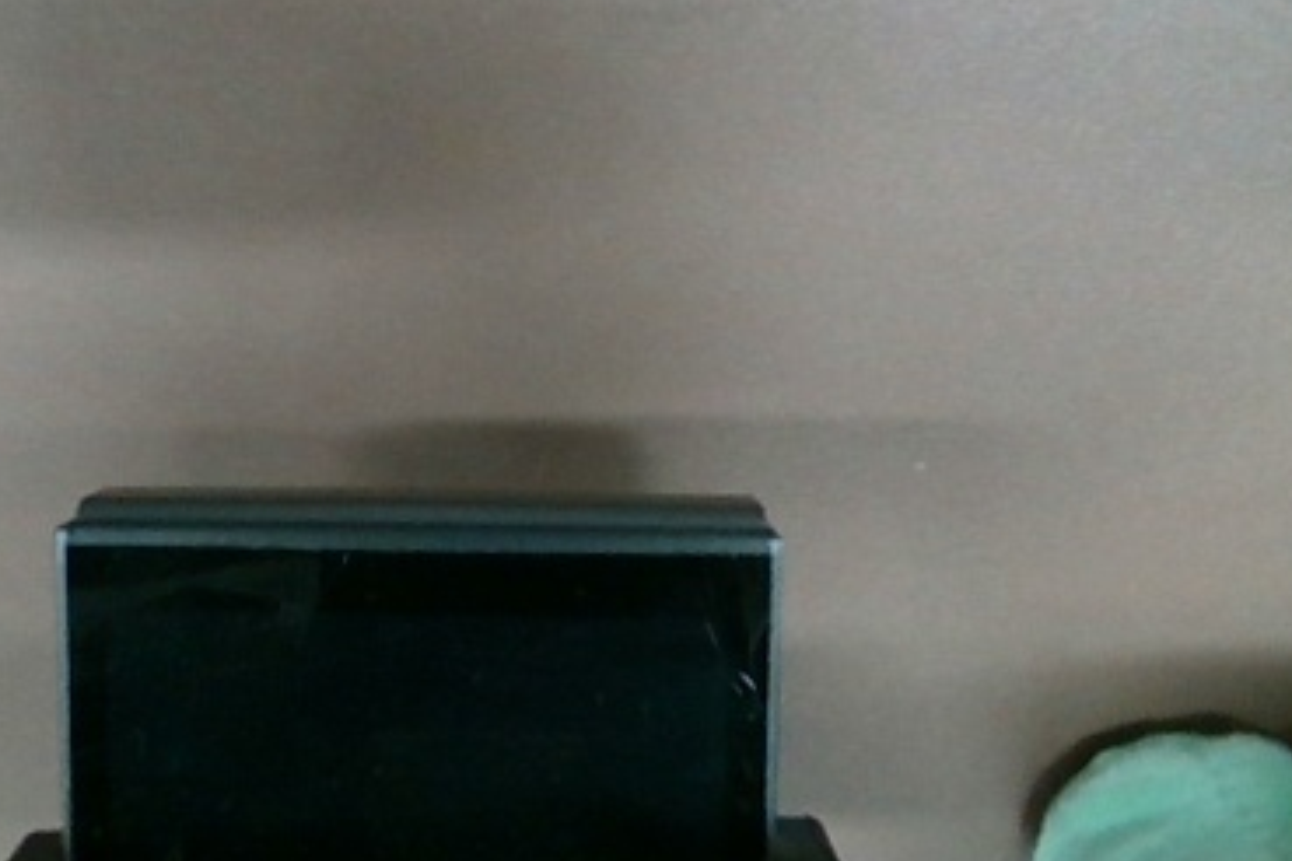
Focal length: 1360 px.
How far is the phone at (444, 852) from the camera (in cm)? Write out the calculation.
Actual size ≈ 7.1 cm
Edges: (71, 852), (765, 852)
Size in the image = 765 - 71 = 694 px
Depth = focal length × actual size / size in the image = 1360 × 7.1 / 694 = 13.9 cm
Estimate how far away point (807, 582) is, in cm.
17.5
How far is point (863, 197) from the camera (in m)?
0.158
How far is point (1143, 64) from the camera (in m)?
0.152
